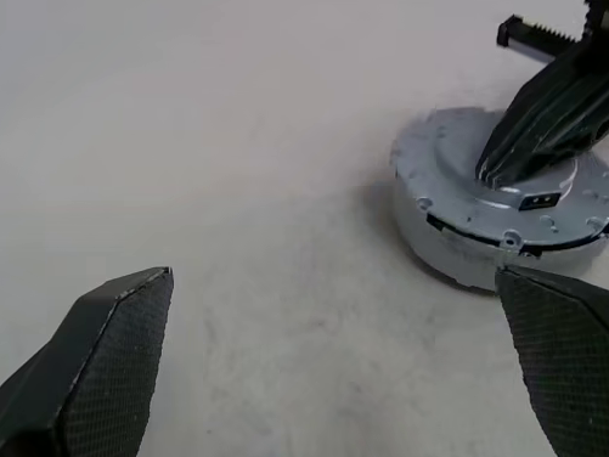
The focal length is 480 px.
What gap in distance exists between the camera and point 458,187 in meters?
0.189

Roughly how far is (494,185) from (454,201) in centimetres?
1.6

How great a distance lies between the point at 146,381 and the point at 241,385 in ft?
0.300

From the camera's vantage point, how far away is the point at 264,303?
0.640ft

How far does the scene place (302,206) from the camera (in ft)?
0.771

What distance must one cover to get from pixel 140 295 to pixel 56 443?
0.030 metres

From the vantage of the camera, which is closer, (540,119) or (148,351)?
(148,351)

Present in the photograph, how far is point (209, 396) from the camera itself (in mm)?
166

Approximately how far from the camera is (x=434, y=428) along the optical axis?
15.9 cm

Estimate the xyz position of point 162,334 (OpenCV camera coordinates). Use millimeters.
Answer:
(-29, 22, 94)

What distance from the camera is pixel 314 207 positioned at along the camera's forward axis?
234 millimetres

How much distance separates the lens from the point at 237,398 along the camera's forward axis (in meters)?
0.165

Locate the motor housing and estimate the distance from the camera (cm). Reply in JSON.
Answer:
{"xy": [444, 249], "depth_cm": 18.7}

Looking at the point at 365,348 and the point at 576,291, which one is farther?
the point at 365,348

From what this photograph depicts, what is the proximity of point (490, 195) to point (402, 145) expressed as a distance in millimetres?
44

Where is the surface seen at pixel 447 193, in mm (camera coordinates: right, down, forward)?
(56, -13, 188)

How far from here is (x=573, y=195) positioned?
0.189 metres

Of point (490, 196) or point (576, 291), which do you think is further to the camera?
point (490, 196)
